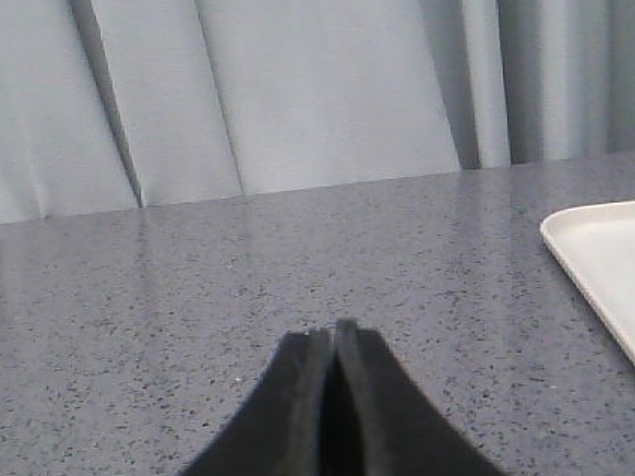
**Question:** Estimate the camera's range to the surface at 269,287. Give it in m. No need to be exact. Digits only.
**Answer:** 0.44

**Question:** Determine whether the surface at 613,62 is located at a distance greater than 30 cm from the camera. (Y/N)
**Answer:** Y.

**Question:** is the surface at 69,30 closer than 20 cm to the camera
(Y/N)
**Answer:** N.

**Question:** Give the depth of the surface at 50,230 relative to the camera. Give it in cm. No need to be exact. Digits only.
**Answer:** 62

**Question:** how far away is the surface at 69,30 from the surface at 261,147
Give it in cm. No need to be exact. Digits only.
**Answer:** 18

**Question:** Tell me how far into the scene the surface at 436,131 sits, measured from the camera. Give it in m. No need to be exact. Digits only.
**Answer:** 0.63

